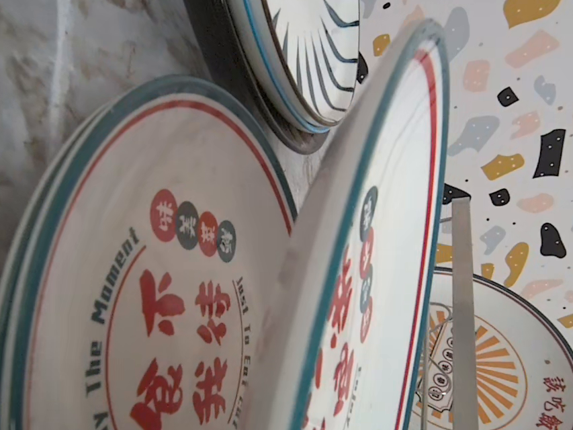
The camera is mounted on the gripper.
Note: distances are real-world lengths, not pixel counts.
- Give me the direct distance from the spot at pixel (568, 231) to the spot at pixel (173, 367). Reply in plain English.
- A straight line from the spot at pixel (568, 231) to the spot at pixel (173, 367) would be 23 inches long.
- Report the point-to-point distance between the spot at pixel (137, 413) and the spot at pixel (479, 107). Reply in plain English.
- The actual distance between the spot at pixel (137, 413) and the spot at pixel (479, 107) is close to 21 inches.
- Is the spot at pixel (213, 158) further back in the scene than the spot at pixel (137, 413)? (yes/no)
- yes
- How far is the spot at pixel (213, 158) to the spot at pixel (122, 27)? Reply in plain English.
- Measured point to point, the spot at pixel (213, 158) and the spot at pixel (122, 27) are 2 inches apart.
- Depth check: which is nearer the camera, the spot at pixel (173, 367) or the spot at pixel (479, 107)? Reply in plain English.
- Between the spot at pixel (173, 367) and the spot at pixel (479, 107), the one that comes first in depth is the spot at pixel (173, 367).
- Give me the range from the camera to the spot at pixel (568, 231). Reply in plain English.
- The depth of the spot at pixel (568, 231) is 24 inches.
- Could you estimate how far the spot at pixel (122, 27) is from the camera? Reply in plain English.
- The spot at pixel (122, 27) appears at a camera distance of 7 inches.
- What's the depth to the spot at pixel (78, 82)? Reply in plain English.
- The depth at the spot at pixel (78, 82) is 6 inches.
